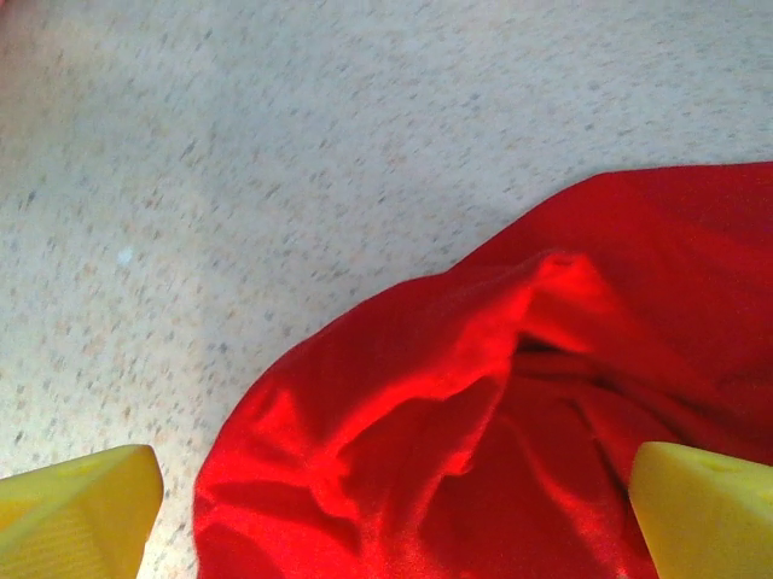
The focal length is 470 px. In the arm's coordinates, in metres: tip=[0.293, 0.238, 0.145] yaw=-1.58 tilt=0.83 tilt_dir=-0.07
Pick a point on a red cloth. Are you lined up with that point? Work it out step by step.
Red cloth: pixel (452, 434)
Spot straight below the gripper: (382, 471)
Gap right in the image ~ 0.022 m
Gap up in the image ~ 0.010 m
Image right, in the arm's axes = (cos(yaw), sin(yaw)) = (cos(-1.58), sin(-1.58)) = (-0.009, -1.000)
Image up, in the arm's axes = (-sin(yaw), cos(yaw)) = (1.000, -0.009)
Move = gap right * image right + gap up * image up = 0.022 * (-0.009, -1.000) + 0.010 * (1.000, -0.009) = (0.010, -0.022) m
Goal = tip + move = (0.293, 0.238) + (0.010, -0.022) = (0.303, 0.216) m
Length of the move = sqrt(0.010**2 + (-0.022)**2) = 0.024 m
Lined up (within 0.02 m)? 0.024 >= 0.02, so no
